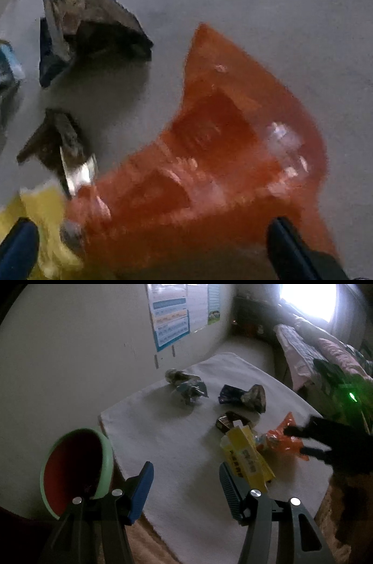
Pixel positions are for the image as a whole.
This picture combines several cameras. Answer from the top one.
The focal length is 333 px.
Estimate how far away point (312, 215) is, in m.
0.114
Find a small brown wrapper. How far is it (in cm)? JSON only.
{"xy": [53, 144], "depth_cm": 21.7}
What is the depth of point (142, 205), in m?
0.131
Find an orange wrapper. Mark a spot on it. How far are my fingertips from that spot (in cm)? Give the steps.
Where the fingertips would meet: at (156, 224), depth ≈ 12.9 cm
Orange wrapper: at (220, 171), depth ≈ 12.5 cm
Ahead = object depth - fingertip depth = 12.5 - 12.9 = -0.4 cm
Right of the fingertips ≈ 2.5 cm
Down from the fingertips ≈ -2.2 cm
Distance = √(ahead² + right² + down²) = √((-0.4)² + 2.5² + (-2.2)²) = 3.4 cm
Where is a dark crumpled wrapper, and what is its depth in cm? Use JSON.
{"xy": [86, 26], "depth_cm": 19.8}
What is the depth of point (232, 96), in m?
0.131
